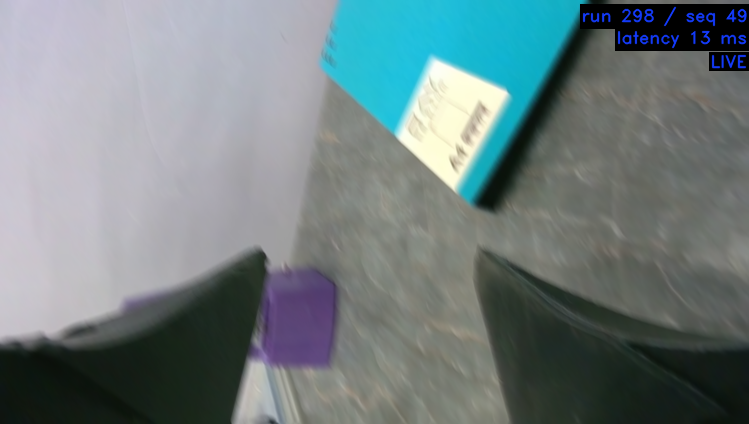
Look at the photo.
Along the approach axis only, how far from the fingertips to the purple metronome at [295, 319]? 8.0 cm
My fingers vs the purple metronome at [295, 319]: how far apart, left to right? left: 7.7 cm
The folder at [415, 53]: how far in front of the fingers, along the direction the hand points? 17.4 cm
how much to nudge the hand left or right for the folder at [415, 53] right: 3.1 cm
